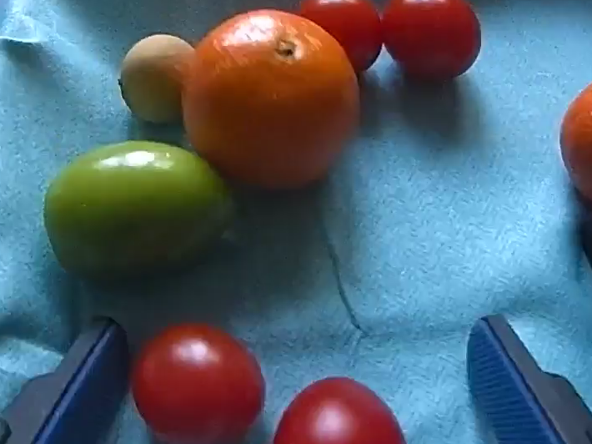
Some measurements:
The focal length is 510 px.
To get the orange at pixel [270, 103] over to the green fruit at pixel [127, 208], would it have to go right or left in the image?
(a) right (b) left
(b) left
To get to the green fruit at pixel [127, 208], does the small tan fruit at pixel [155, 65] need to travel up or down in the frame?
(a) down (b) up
(a) down
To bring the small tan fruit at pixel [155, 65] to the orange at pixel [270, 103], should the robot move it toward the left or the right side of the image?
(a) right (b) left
(a) right
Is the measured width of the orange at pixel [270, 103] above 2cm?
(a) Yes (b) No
(a) Yes
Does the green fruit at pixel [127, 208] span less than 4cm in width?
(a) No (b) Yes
(b) Yes
